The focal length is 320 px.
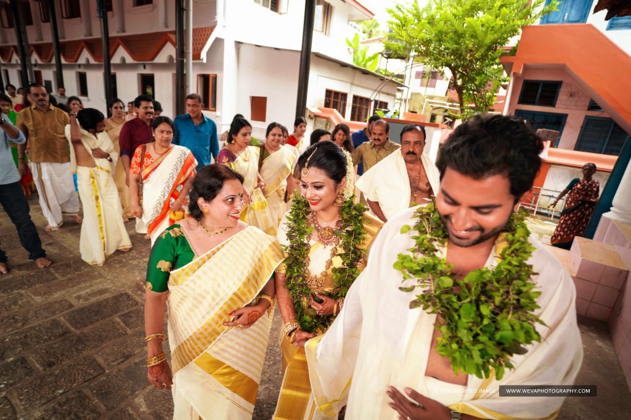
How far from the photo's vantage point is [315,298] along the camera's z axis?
1953 mm

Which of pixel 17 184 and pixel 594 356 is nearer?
pixel 594 356

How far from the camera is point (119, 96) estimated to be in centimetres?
1523

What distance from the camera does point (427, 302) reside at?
1.19 metres

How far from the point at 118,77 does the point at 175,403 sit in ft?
56.3

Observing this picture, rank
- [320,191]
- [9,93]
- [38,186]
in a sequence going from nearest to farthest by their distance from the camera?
[320,191] < [38,186] < [9,93]

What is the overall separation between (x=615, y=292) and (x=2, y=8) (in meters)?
31.4

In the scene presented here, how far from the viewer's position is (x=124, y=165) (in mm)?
4820

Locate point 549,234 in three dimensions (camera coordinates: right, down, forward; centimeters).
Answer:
(569, 59, 776)

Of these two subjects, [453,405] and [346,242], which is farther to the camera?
[346,242]

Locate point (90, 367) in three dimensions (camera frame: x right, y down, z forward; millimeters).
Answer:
(-1820, 1277, 2584)

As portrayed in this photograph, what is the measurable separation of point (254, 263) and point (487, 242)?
1.26 metres

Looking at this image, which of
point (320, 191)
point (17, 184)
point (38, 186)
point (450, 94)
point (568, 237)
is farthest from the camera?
point (450, 94)

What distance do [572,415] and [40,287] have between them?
209 inches

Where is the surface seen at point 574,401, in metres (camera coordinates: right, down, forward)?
(2.17, 1.61, 2.68)

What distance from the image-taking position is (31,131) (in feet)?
16.6

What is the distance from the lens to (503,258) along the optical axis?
3.93ft

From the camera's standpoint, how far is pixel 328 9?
1555cm

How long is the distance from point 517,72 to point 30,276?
1391 cm

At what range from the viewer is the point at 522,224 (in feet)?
4.01

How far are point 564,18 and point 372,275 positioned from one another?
14991mm

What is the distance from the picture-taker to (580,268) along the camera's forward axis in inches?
150

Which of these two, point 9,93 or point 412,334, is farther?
point 9,93
